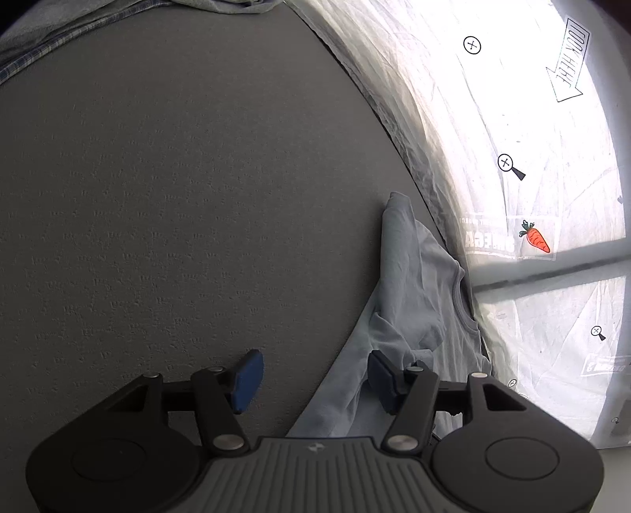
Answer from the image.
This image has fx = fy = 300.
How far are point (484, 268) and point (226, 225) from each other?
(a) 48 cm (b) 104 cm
a

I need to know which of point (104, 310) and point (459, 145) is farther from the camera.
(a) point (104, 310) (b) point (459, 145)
b

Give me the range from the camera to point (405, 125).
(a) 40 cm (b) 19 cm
a

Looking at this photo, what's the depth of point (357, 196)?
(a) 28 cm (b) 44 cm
a

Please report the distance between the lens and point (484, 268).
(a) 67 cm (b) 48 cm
b

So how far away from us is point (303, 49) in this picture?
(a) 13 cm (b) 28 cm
b

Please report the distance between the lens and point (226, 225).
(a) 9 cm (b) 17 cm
b

